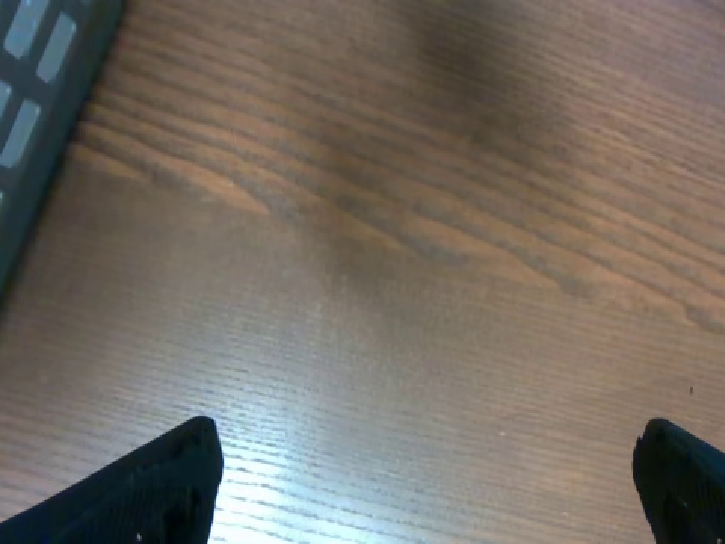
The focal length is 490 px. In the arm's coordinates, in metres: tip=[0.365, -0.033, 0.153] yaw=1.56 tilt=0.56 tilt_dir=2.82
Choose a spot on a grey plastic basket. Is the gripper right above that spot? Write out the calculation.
Grey plastic basket: pixel (20, 46)
Going straight down, the gripper lands at: (362, 358)
Offset right in the picture ~ -0.124 m
Offset up in the picture ~ 0.114 m
Picture right, in the arm's axes = (cos(yaw), sin(yaw)) = (cos(1.56), sin(1.56)) = (0.011, 1.000)
Picture up, in the arm's axes = (-sin(yaw), cos(yaw)) = (-1.000, 0.011)
Move = offset right * picture right + offset up * picture up = -0.124 * (0.011, 1.000) + 0.114 * (-1.000, 0.011) = (-0.115, -0.123) m
Goal = tip + move = (0.365, -0.033) + (-0.115, -0.123) = (0.250, -0.156) m
Length of the move = sqrt((-0.115)**2 + (-0.123)**2) = 0.168 m
Lined up (within 0.02 m)? 0.168 >= 0.02, so no
